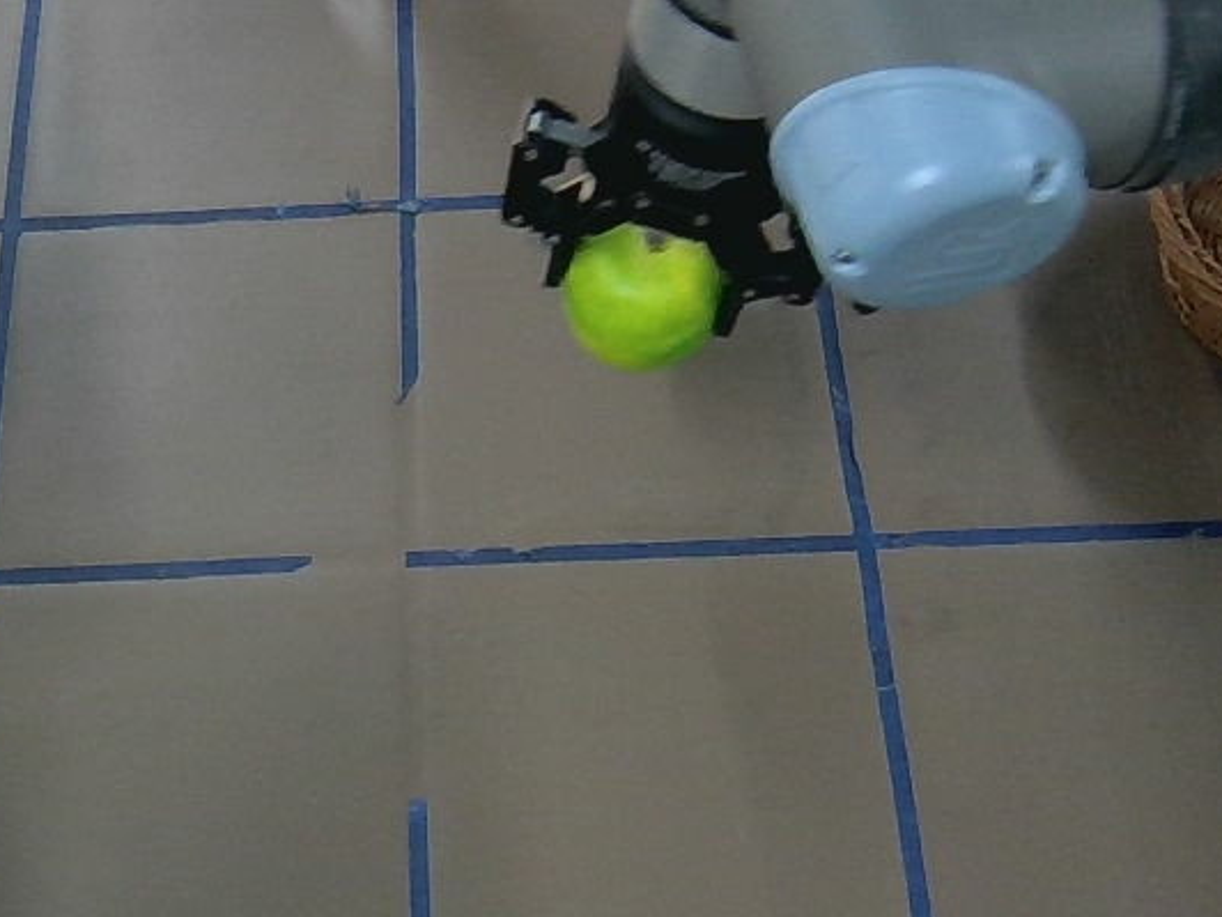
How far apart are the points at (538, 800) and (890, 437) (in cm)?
29.1
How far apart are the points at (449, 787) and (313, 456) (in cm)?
21.0
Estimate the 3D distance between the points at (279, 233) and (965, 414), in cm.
41.7
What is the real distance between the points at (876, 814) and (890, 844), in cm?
1.7
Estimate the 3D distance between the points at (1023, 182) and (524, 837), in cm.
46.7
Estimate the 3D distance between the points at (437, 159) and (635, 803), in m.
0.423
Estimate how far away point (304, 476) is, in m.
0.909
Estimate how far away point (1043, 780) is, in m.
0.815
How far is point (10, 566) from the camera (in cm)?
89.6
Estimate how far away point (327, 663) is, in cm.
86.3
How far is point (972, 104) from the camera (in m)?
0.425
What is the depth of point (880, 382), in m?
0.913
